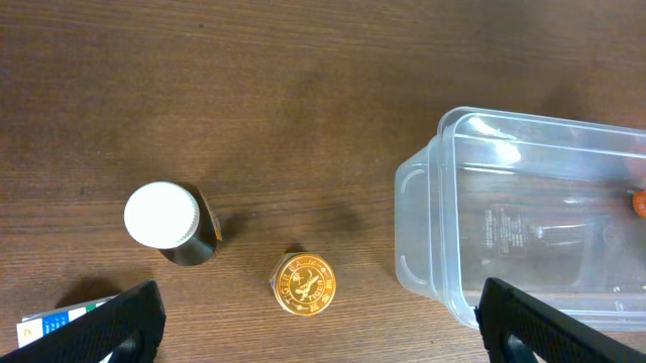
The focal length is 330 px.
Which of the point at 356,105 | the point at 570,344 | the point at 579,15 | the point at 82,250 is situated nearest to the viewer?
the point at 570,344

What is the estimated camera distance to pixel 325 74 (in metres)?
0.305

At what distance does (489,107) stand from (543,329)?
0.313 m

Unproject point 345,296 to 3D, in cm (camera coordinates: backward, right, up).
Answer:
(-26.5, 1.8, -9.3)

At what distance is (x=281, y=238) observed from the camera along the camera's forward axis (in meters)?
0.264

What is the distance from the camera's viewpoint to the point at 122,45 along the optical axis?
0.272m

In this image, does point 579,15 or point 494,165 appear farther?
point 579,15

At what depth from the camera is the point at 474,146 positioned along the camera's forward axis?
25.9 cm

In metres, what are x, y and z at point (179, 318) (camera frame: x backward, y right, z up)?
(-0.237, -0.105, -0.099)

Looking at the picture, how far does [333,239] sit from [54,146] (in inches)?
8.90

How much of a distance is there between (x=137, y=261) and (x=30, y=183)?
0.096m

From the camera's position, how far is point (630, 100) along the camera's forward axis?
1.248 ft

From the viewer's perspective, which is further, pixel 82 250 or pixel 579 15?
pixel 579 15

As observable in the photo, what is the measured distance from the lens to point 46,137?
0.245 m

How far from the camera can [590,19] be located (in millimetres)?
396

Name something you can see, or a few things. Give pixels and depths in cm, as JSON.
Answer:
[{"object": "gold-lidded jar", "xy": [302, 284], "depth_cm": 20.9}, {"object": "container", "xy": [525, 211], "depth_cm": 31.6}]

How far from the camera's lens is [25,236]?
228 mm

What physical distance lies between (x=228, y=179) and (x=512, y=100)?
0.299 m
